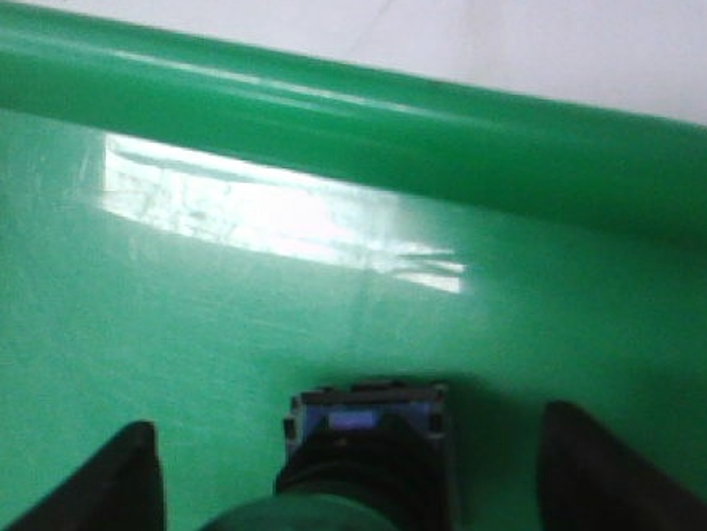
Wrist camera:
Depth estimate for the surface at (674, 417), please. About 16.2 centimetres.
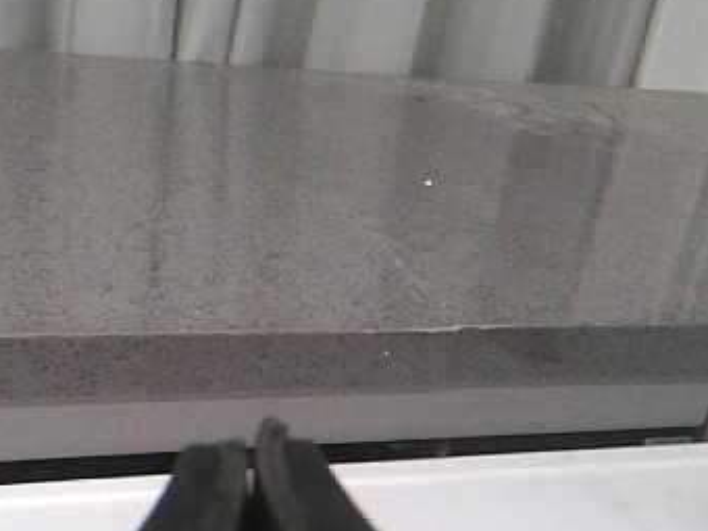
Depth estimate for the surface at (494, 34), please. About 127.3 centimetres.
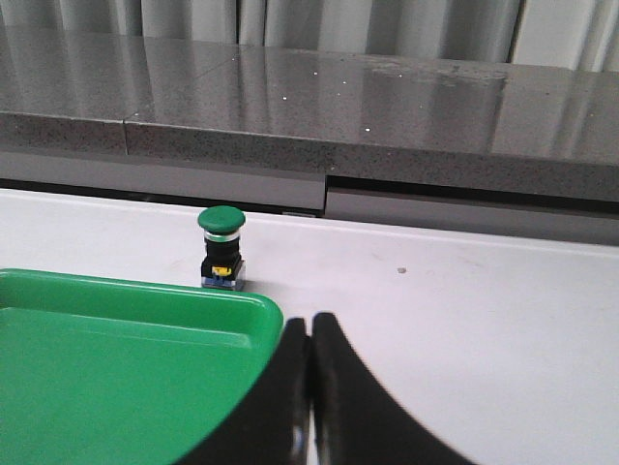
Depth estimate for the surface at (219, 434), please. About 6.8 centimetres.
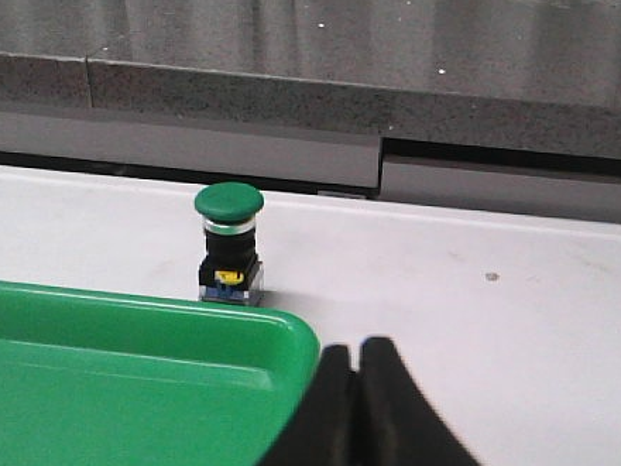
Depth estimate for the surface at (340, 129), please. About 51.5 centimetres.
